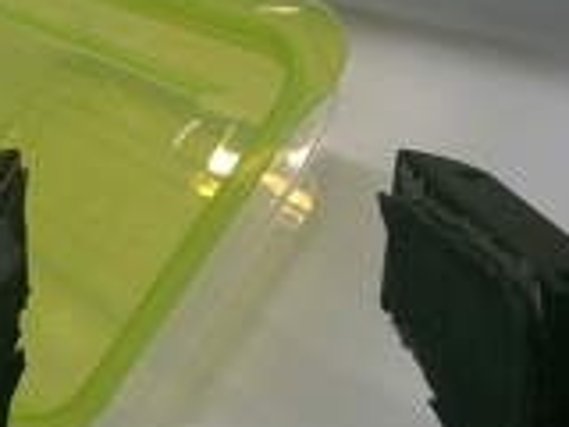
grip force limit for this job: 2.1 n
Estimate how far the spot at pixel x=318, y=76 lies from the container at x=101, y=136 in the physical scene. A rough figure will do. 101 millimetres
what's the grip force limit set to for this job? the grip force limit is set to 2.1 n.
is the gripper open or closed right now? it's open
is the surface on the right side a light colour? yes, it is
how far is it the spot at pixel x=364, y=122 to the spot at pixel x=307, y=115
A rough figure will do. 58 millimetres
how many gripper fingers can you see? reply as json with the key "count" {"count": 2}
Range to the container at x=101, y=136? A rough figure will do. 235 millimetres
